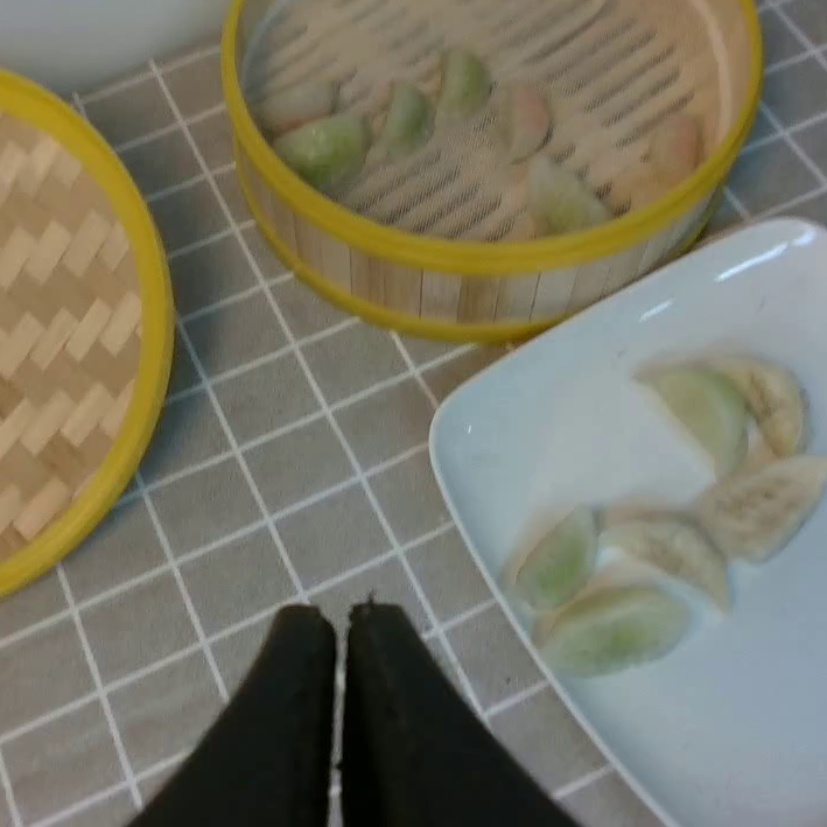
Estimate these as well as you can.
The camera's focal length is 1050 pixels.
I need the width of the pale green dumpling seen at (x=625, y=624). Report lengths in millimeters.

I'd say 33 millimeters.

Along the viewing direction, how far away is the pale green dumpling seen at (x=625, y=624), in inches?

The camera is 16.7 inches from the pale green dumpling seen at (x=625, y=624).

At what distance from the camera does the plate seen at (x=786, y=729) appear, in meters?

Depth: 0.423 meters.

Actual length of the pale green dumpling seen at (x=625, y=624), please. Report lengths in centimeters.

6.3 centimeters end to end.

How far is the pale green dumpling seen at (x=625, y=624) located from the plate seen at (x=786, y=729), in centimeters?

7.6 centimeters

